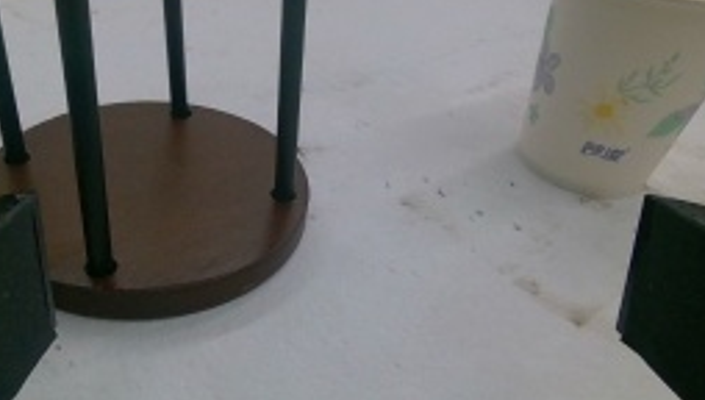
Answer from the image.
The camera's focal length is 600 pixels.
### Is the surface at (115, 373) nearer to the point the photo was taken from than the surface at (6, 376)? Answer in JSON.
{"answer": false}

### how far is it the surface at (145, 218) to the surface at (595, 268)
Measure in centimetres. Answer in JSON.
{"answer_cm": 14.9}

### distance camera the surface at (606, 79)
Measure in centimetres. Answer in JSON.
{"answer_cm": 22.3}

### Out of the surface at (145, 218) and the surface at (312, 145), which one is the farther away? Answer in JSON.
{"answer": "surface at (312, 145)"}

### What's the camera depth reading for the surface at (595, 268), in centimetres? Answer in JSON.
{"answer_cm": 21.2}

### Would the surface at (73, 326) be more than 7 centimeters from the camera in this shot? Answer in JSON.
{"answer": true}

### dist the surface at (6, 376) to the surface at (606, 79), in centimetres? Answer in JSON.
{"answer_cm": 21.0}

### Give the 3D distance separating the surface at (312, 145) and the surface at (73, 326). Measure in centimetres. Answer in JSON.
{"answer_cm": 12.5}

